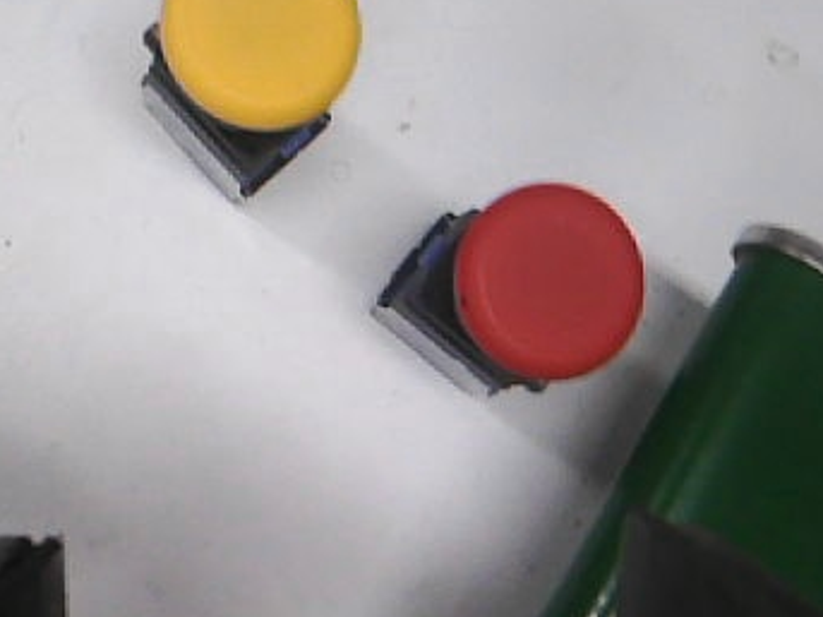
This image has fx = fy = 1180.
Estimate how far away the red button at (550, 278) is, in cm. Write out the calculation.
True size ~ 3.9 cm
Edge pixels: (550, 183), (550, 378)
Size in pixels = 378 - 183 = 195 px
Depth = focal length * true size / size in pixels = 1180 * 3.9 / 195 = 23.6 cm
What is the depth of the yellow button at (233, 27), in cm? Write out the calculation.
True size ~ 3.8 cm
Edge pixels: (161, 27), (358, 27)
Size in pixels = 358 - 161 = 197 px
Depth = focal length * true size / size in pixels = 1180 * 3.8 / 197 = 22.8 cm
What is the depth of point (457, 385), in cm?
29.9
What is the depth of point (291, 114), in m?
0.227
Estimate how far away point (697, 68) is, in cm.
32.2
